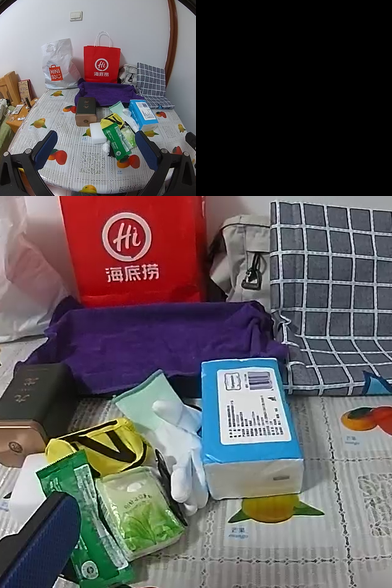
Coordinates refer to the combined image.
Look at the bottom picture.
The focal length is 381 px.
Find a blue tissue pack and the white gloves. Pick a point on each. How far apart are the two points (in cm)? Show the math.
Blue tissue pack: pixel (251, 418), depth ≈ 36.5 cm
White gloves: pixel (187, 455), depth ≈ 37.3 cm
Offset across the image ≈ 7.4 cm
Depth offset = 37.3 - 36.5 = 0.8 cm
Total distance = sqrt(offset across the image^2 + depth offset^2) = sqrt(7.4^2 + 0.8^2) = 7.4 cm
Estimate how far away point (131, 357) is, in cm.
55.1
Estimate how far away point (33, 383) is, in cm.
40.6
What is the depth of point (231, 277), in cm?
63.2
